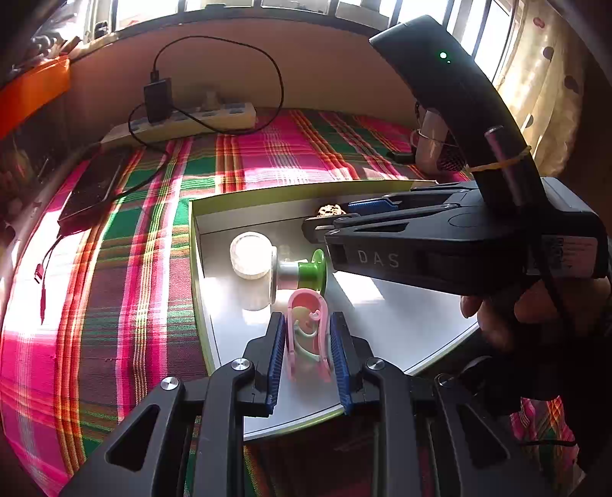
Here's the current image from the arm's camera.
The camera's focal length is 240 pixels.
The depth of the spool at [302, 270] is thirteen centimetres.
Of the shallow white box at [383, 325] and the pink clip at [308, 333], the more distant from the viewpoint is the shallow white box.
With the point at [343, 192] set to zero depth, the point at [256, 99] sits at eighteen centimetres.
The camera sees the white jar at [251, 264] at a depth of fourteen centimetres.
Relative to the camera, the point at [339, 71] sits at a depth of thirty-six centimetres.
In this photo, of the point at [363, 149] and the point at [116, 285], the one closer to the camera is the point at [116, 285].
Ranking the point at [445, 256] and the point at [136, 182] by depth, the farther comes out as the point at [136, 182].
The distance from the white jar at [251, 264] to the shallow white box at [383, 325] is nine centimetres.
